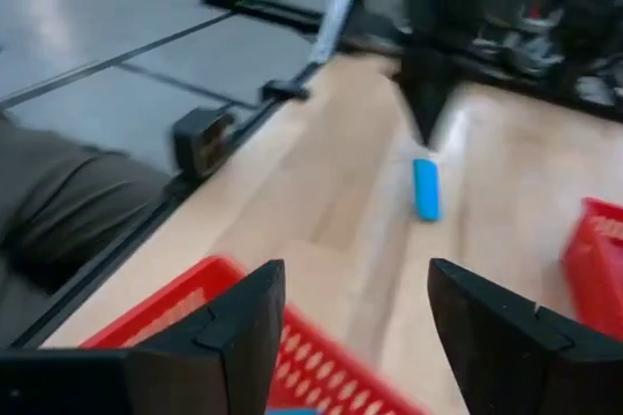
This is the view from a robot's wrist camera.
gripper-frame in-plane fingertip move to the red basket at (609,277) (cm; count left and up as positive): [-18.1, -7.2]
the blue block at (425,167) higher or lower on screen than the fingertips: higher
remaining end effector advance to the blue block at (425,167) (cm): 25.0
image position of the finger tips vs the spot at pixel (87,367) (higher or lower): higher
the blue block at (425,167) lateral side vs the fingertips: right
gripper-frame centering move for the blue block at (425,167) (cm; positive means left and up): [-8.9, -3.2]
